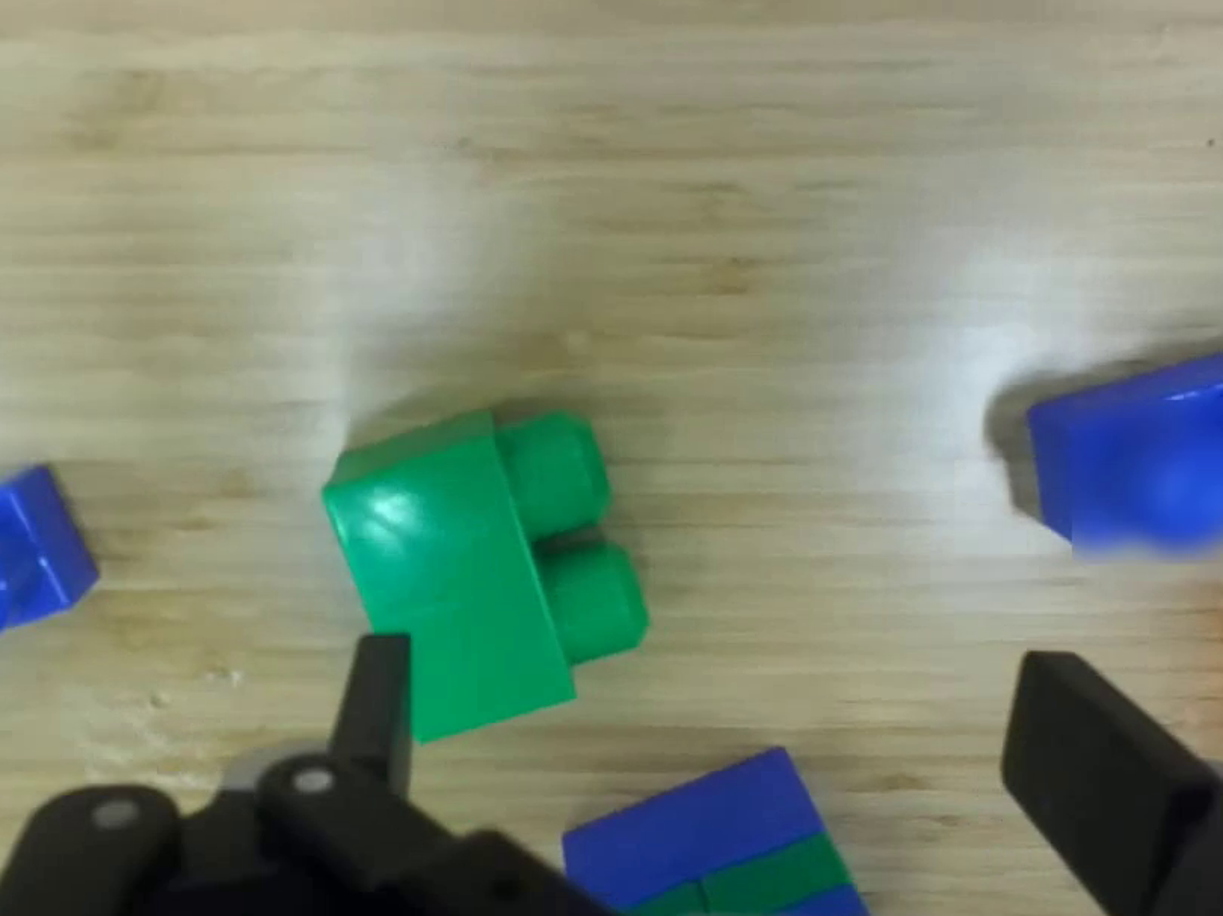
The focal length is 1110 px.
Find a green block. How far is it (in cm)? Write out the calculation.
Location: (797, 871)
Edges: (708, 905), (840, 857)
Apparent size = sqrt((840 - 708)^2 + (905 - 857)^2) = 140 px
Actual size: about 3.2 cm
Depth = focal length * actual size / apparent size = 1110 * 3.2 / 140 = 25.4 cm
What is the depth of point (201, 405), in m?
0.26
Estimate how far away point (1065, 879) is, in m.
0.31
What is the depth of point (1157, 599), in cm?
27.9
